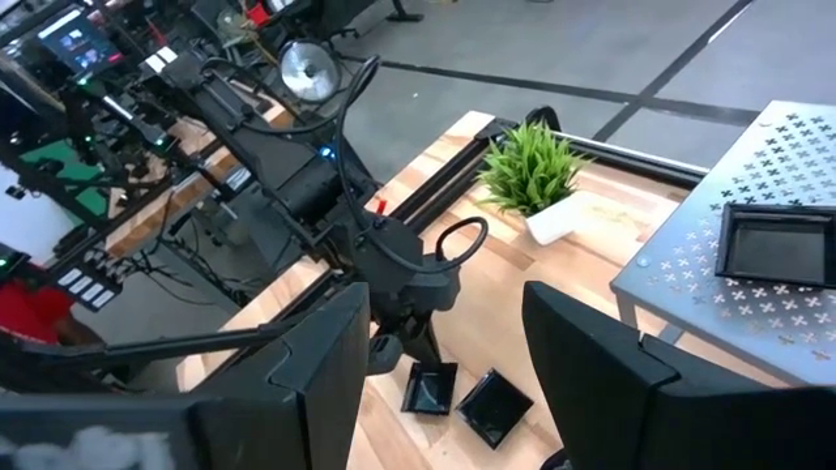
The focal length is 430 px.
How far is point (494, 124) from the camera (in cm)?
79.0
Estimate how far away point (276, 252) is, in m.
2.067
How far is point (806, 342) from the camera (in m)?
0.243
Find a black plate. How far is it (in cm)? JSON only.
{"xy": [494, 405], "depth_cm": 45.4}
